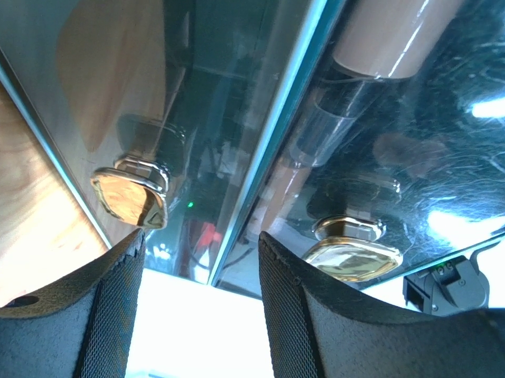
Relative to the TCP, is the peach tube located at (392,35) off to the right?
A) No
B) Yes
B
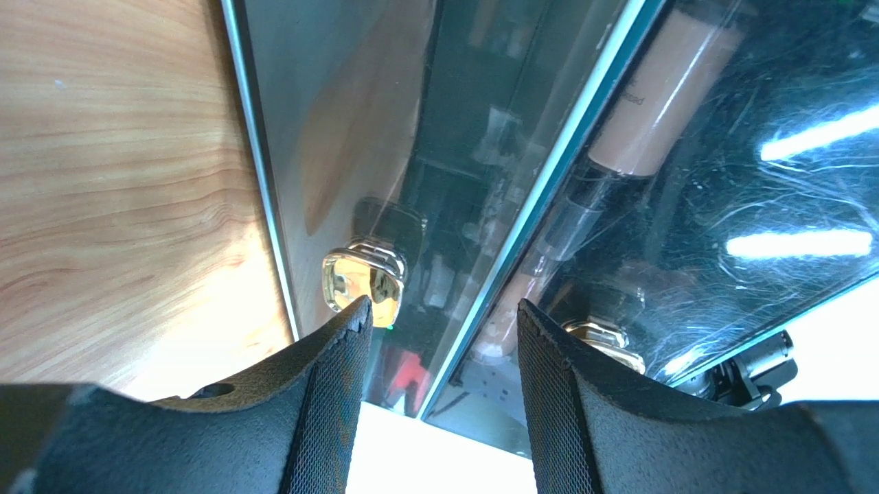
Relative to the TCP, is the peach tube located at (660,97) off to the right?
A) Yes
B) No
A
